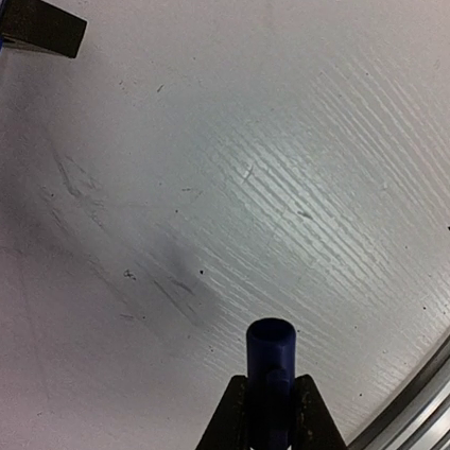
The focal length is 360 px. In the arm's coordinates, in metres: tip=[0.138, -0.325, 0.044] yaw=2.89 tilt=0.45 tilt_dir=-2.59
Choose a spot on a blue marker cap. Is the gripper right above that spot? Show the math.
Blue marker cap: pixel (270, 364)
Where the gripper would land: (240, 323)
Offset right in the picture ~ -0.007 m (measured in the arm's xy plane; from this camera angle, the point appears right of the landing spot)
Offset up in the picture ~ 0.019 m (measured in the arm's xy plane; from this camera angle, the point appears below the landing spot)
Picture right, in the arm's axes = (cos(yaw), sin(yaw)) = (cos(2.89), sin(2.89)) = (-0.969, 0.249)
Picture up, in the arm's axes = (-sin(yaw), cos(yaw)) = (-0.249, -0.969)
Move = offset right * picture right + offset up * picture up = -0.007 * (-0.969, 0.249) + 0.019 * (-0.249, -0.969) = (0.002, -0.020) m
New position = tip + move = (0.138, -0.325) + (0.002, -0.020) = (0.140, -0.345) m
Distance to move = sqrt(0.002**2 + (-0.020)**2) = 0.02010 m
Lined up (within 0.02 m)? 0.02010 >= 0.02, so no
